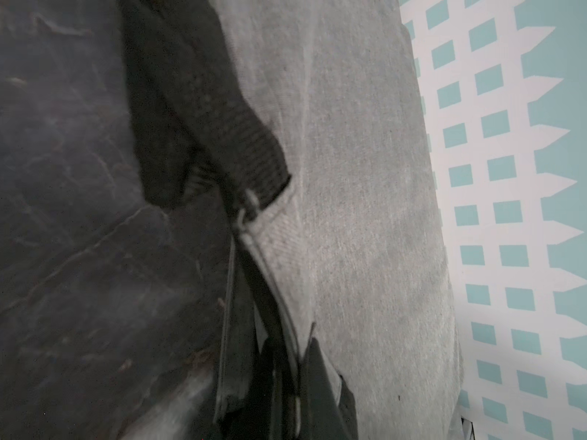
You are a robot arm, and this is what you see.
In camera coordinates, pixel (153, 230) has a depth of 98 mm.
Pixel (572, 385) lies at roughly 348 mm from the camera.
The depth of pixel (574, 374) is 345 mm.
